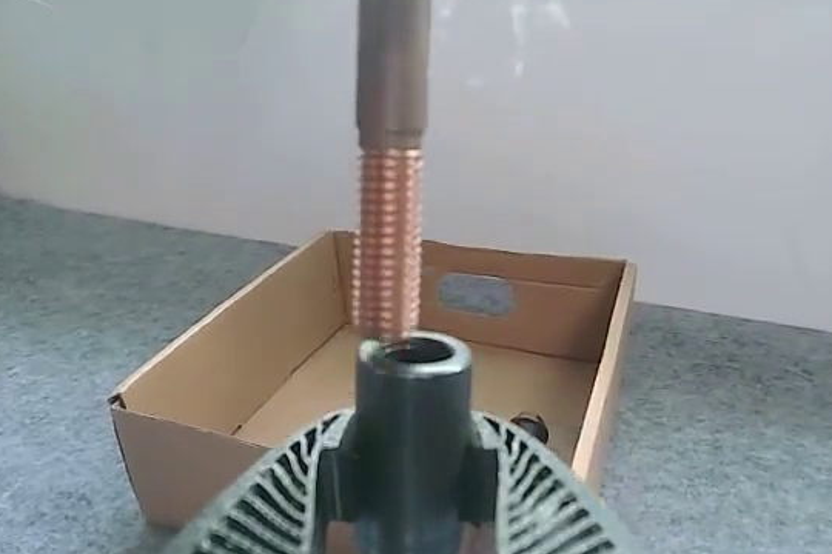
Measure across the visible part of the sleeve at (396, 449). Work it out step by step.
Physical size ≈ 2.0 cm
Endpoints: (342, 446), (464, 454)
Size in the image = sqrt((464 - 342)^2 + (454 - 446)^2) = 122 px
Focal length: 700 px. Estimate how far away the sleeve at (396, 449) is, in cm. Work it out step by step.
Depth = focal length * physical size / size in the image = 700 * 2.0 / 122 = 11.5 cm
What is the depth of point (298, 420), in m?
0.36
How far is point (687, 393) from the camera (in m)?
0.38
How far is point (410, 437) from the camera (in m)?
0.11
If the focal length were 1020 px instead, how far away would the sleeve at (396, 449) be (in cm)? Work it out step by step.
Depth = focal length * physical size / size in the image = 1020 * 2.0 / 122 = 16.7 cm
